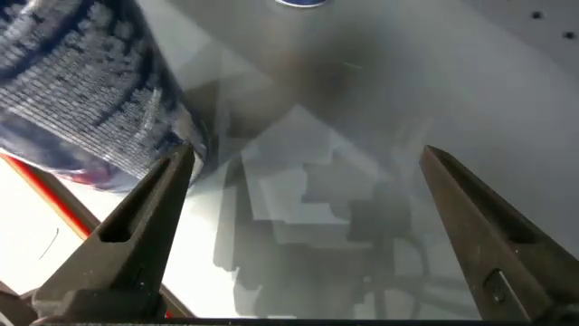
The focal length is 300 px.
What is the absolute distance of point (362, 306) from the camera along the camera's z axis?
6.67 inches

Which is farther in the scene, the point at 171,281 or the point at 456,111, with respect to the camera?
the point at 456,111

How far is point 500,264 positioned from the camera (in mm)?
75

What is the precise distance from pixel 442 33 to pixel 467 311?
211mm

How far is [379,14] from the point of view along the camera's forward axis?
24.4cm

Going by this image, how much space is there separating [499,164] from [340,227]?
128 mm

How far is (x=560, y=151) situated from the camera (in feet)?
0.714

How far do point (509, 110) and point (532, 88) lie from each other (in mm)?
33

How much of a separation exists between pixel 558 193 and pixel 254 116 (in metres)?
0.221

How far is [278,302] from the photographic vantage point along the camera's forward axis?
165 mm

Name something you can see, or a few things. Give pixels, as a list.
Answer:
- can (90, 100)

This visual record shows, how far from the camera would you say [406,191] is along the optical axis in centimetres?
19.6

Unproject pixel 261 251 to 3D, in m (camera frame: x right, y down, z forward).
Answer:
(-0.017, 0.052, 0.174)

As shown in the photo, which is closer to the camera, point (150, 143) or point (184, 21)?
point (150, 143)

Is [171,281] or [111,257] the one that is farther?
[171,281]

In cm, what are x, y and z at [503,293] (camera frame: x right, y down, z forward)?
(5.4, 3.3, 7.4)

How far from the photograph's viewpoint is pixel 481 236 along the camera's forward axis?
0.083 metres

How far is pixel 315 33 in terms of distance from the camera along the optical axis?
23.1cm
